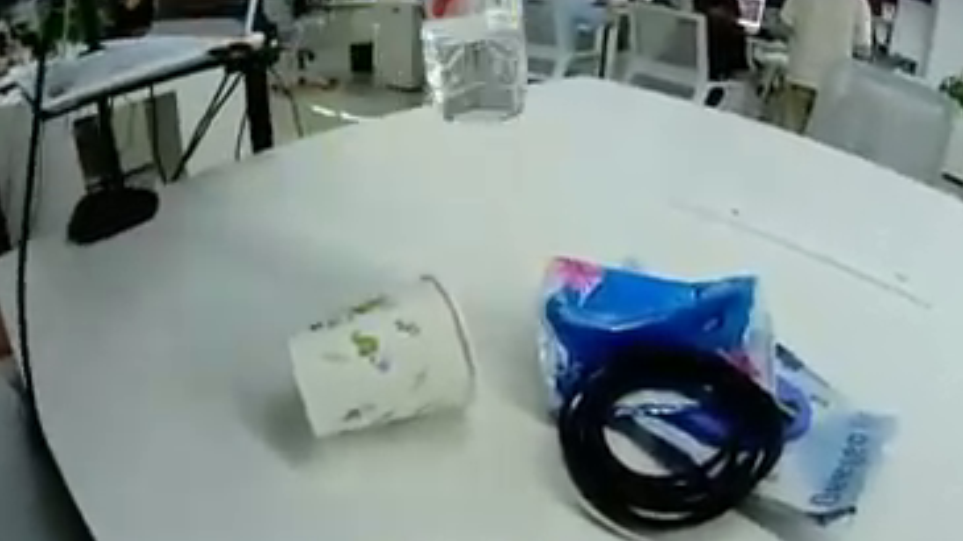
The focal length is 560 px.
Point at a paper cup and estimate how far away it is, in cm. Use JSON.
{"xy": [386, 362], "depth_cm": 25.3}
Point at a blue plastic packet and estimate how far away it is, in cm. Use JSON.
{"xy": [597, 310], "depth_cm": 31.4}
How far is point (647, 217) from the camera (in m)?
0.518
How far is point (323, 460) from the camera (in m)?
0.261
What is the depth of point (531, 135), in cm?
73.2
